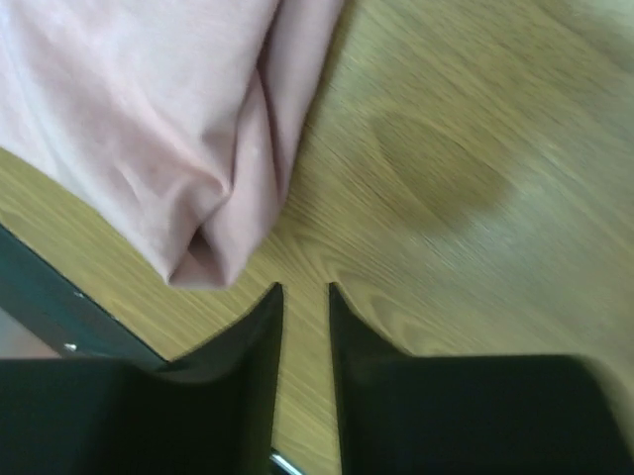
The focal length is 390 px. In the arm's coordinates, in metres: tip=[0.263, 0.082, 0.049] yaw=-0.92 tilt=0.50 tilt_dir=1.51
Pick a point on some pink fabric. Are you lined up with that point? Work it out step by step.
Pink fabric: pixel (161, 108)
Going straight down, the gripper lands at: (338, 241)
Error right in the image ≈ -0.058 m
Error up in the image ≈ 0.062 m
Image right, in the arm's axes = (cos(yaw), sin(yaw)) = (cos(-0.92), sin(-0.92)) = (0.606, -0.796)
Image up, in the arm's axes = (-sin(yaw), cos(yaw)) = (0.796, 0.606)
Move = error right × image right + error up × image up = -0.058 × (0.606, -0.796) + 0.062 × (0.796, 0.606) = (0.014, 0.084) m
New position = tip + move = (0.263, 0.082) + (0.014, 0.084) = (0.277, 0.166) m
Distance to move = √(0.014² + 0.084²) = 0.085 m
Lined up (within 0.02 m)? 0.085 ≥ 0.02, so no
